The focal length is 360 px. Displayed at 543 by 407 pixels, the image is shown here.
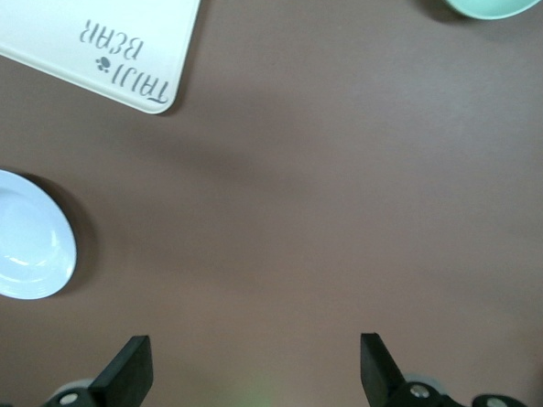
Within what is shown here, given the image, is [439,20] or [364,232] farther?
[364,232]

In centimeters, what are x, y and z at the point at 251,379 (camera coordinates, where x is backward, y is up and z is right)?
(-62.2, -31.3, -3.6)

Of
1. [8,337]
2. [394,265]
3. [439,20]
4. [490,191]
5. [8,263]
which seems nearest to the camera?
[439,20]

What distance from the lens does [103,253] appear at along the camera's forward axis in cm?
58.2

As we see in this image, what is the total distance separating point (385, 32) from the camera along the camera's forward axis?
16.89 inches

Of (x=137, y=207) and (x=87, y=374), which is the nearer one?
(x=137, y=207)

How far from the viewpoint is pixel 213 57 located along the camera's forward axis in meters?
0.465

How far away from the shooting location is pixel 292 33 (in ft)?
1.456

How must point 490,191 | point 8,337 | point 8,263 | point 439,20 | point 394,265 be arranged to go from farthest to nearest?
point 8,337
point 8,263
point 394,265
point 490,191
point 439,20

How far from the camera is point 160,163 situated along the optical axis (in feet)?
1.706

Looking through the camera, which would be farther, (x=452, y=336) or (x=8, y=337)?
(x=8, y=337)

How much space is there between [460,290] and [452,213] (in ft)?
0.408

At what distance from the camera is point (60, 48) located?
0.486m

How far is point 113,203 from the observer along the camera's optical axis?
551 millimetres

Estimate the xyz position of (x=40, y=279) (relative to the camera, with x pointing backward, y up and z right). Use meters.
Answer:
(-0.585, -0.125, -0.379)

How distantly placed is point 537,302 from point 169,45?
0.633 metres

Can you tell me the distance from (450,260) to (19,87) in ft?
2.188

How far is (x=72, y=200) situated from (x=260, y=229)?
299 millimetres

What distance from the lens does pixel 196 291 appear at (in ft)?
1.901

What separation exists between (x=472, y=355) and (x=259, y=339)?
0.343 meters

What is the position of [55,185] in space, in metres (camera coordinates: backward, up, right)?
(-0.554, 0.028, -0.335)

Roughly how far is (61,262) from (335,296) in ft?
1.438

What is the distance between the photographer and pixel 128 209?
55.1 centimetres
